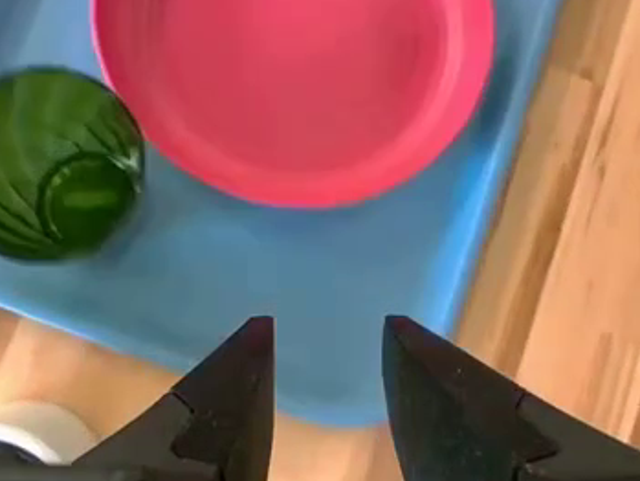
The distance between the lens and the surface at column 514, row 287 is 16.2 inches.
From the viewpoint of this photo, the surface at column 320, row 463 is 14.7 inches away.
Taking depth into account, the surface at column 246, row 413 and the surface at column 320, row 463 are 13.0 inches apart.
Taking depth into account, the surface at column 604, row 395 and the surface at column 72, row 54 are 16.5 inches apart.
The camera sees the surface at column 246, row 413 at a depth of 2.7 inches.
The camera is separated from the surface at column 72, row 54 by 14.7 inches.
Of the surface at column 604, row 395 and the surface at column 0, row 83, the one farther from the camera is the surface at column 604, row 395.
